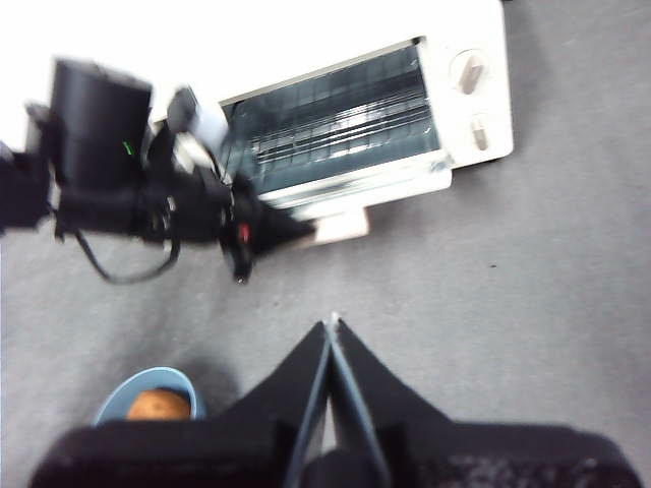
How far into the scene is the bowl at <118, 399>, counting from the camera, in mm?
478 mm
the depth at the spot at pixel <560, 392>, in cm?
38.8 cm
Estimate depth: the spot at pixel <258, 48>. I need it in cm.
42.3 cm
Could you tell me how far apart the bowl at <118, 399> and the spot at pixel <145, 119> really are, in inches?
12.2 in
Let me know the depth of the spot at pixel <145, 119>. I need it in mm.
318 mm
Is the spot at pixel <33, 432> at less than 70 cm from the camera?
yes
